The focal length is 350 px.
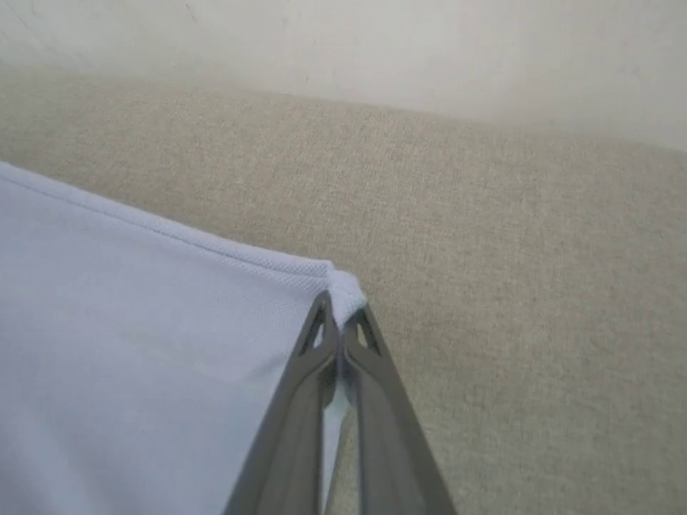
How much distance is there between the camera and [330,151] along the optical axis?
10.01 inches

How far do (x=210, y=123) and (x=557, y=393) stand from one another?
0.289 meters

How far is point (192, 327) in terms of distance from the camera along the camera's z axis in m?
0.187

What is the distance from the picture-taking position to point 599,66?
0.325 metres

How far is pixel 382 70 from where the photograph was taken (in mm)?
384

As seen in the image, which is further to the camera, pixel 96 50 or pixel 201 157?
pixel 96 50

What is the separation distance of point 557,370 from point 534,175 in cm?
13.3

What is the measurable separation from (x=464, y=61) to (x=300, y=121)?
19.8 centimetres

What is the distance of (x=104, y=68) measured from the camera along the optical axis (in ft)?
1.528

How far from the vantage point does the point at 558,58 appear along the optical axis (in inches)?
12.93

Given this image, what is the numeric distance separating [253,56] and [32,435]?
40.3 centimetres

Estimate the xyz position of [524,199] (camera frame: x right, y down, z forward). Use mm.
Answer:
(117, -37, 228)

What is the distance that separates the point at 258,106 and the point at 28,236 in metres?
0.185

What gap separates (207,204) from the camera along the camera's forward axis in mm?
229

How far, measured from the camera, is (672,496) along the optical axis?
148 millimetres

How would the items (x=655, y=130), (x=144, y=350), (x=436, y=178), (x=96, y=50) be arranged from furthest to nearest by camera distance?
(x=96, y=50) > (x=655, y=130) > (x=436, y=178) > (x=144, y=350)

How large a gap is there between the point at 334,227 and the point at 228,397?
11.1cm

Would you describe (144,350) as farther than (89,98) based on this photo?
No

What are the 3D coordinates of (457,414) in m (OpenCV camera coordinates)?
(0.053, 0.073, 0.164)

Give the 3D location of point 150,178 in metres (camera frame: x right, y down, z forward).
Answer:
(-0.135, -0.055, 0.243)

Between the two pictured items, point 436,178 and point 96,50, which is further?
point 96,50

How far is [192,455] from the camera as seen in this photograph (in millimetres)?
160

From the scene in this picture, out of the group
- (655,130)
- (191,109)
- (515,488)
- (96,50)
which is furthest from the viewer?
(96,50)
